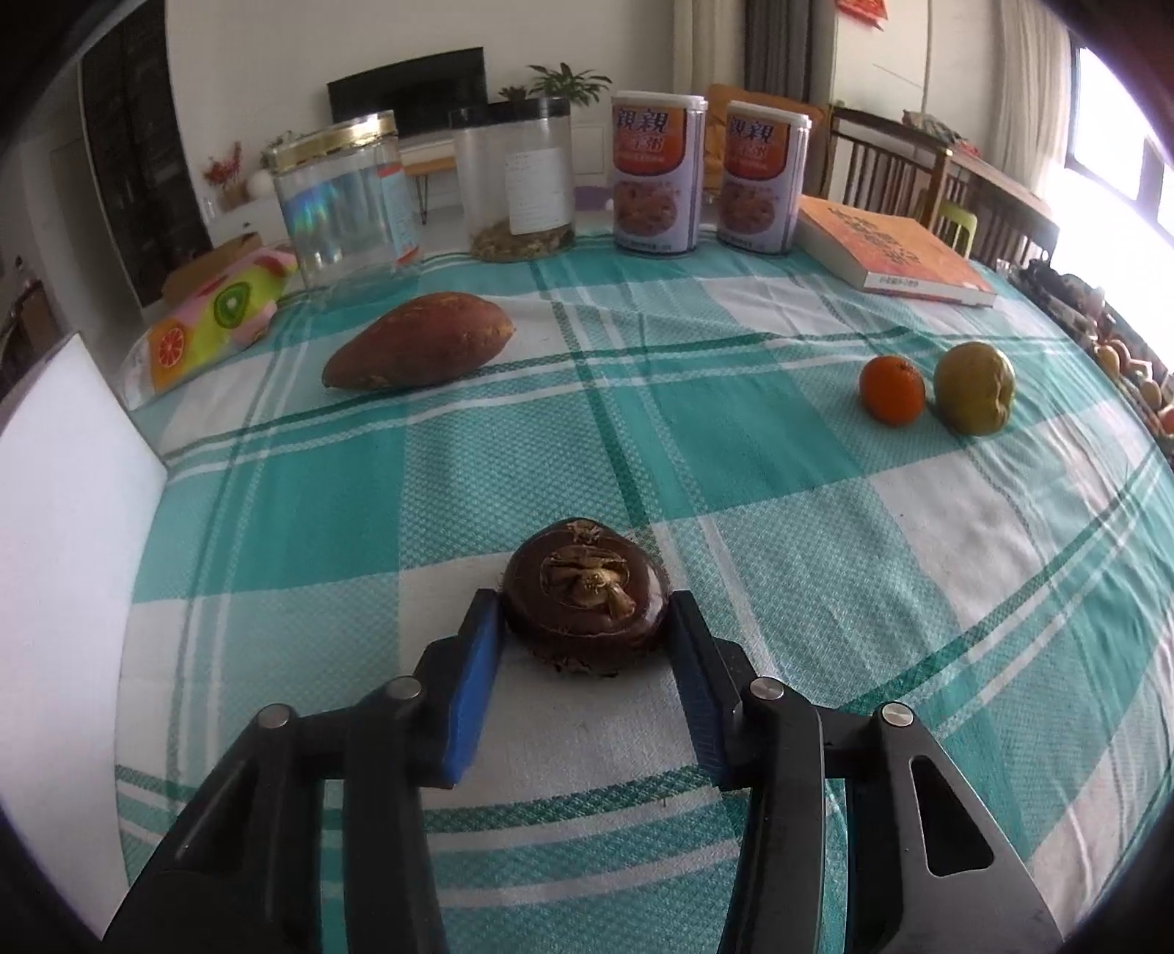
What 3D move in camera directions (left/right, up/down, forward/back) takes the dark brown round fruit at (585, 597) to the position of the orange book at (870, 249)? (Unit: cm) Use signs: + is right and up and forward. (22.6, 21.2, 15.9)
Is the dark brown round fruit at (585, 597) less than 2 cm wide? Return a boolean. False
